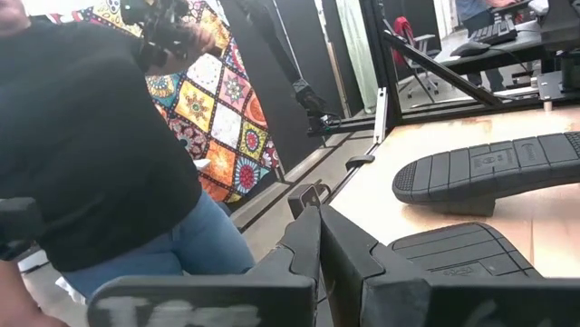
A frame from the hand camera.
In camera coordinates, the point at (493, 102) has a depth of 64 centimetres.
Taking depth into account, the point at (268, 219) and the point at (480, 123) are 185 centimetres apart.
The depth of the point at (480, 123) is 62 centimetres.
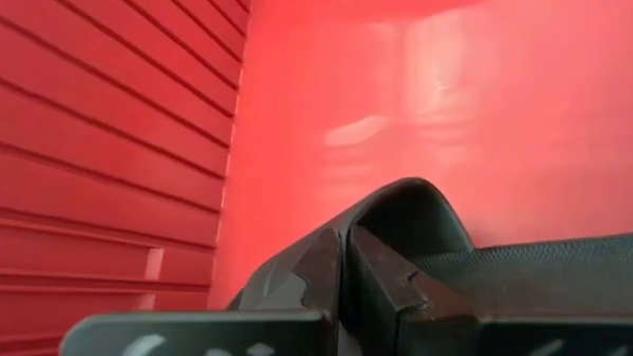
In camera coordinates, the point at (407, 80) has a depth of 27 centimetres.
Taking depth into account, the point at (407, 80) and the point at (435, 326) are 25 centimetres apart.
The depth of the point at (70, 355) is 4 centimetres.
